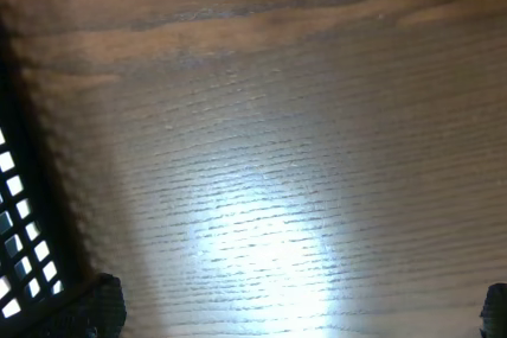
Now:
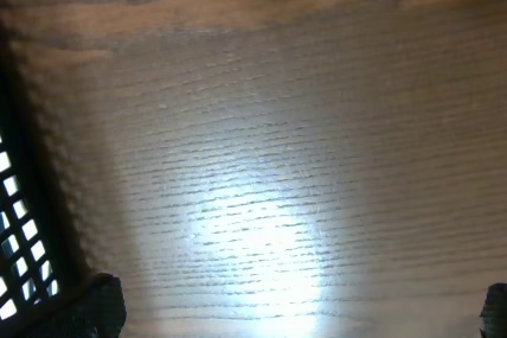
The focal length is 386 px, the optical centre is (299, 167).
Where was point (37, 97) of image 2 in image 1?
[47, 122]
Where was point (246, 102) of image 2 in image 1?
[250, 121]
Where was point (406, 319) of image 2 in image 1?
[415, 331]
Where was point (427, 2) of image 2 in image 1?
[424, 20]
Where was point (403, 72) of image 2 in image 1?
[403, 88]
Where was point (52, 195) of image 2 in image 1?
[63, 212]
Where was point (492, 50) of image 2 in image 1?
[490, 64]
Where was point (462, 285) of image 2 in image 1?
[470, 296]
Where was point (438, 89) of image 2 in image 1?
[439, 103]
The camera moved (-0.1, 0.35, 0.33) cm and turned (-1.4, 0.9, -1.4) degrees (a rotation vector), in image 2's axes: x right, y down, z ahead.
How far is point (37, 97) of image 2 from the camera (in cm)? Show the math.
In image 1: (47, 122)
Lens distortion: small
Corrected for the turn = (47, 122) rotated by (1.4, -0.9, 1.4) degrees = (39, 106)
Disparity in y = 106 − 97 = 9 px, too small to triangulate
Estimated depth ≈ 19.4 cm
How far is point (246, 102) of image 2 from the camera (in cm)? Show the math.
In image 1: (250, 121)
Lens distortion: small
Corrected for the turn = (250, 121) rotated by (1.4, -0.9, 1.4) degrees = (245, 110)
Disparity in y = 110 − 102 = 8 px, too small to triangulate
Estimated depth ≈ 19.2 cm
